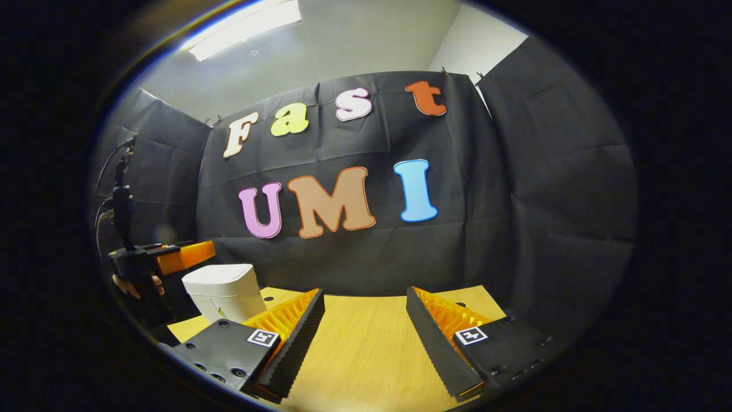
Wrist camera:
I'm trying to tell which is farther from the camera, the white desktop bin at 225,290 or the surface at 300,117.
the surface at 300,117
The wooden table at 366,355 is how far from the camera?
14.7 inches
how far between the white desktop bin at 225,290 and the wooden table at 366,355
15.7 inches
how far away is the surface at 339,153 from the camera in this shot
30.4 inches
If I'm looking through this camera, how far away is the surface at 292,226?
33.0 inches
